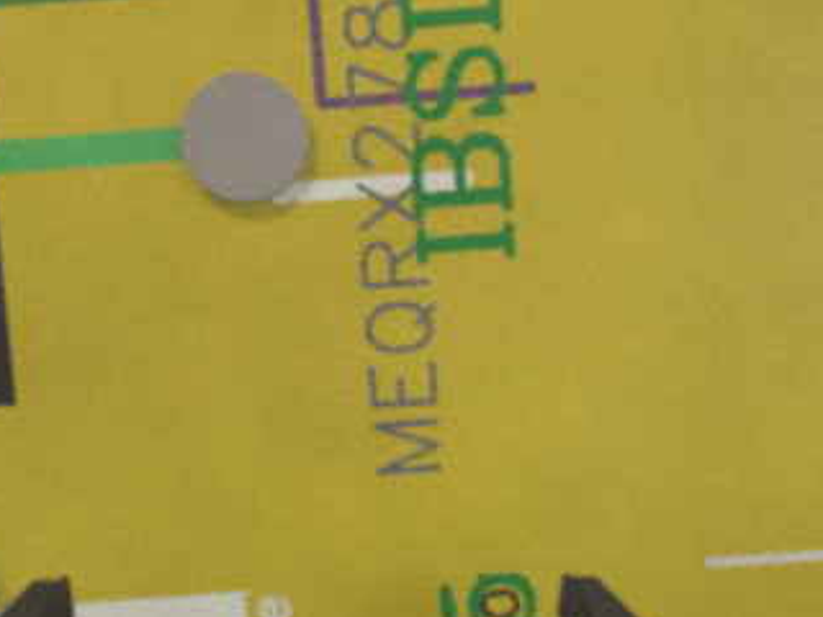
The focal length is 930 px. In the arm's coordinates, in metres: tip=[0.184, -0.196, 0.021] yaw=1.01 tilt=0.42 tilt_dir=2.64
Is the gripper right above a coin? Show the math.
Coin: pixel (245, 137)
Where the gripper would land: (320, 556)
Gap right in the image ≈ -0.013 m
Gap up in the image ≈ 0.075 m
Image right, in the arm's axes = (cos(yaw), sin(yaw)) = (cos(1.01), sin(1.01)) = (0.532, 0.847)
Image up, in the arm's axes = (-sin(yaw), cos(yaw)) = (-0.847, 0.532)
Move = gap right * image right + gap up * image up = -0.013 * (0.532, 0.847) + 0.075 * (-0.847, 0.532) = (-0.070, 0.029) m
New position = tip + move = (0.184, -0.196) + (-0.070, 0.029) = (0.114, -0.167) m
Distance to move = sqrt((-0.070)^2 + 0.029^2) = 0.076 m
Lined up (within 0.02 m)? 0.076 >= 0.02, so no
